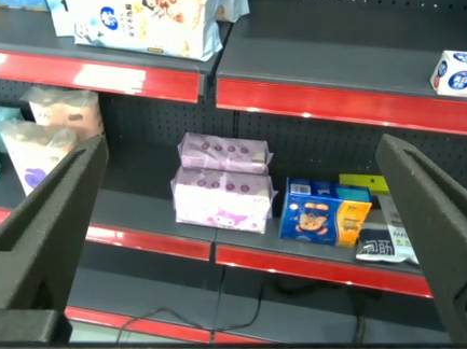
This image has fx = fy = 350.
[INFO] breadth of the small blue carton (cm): 16
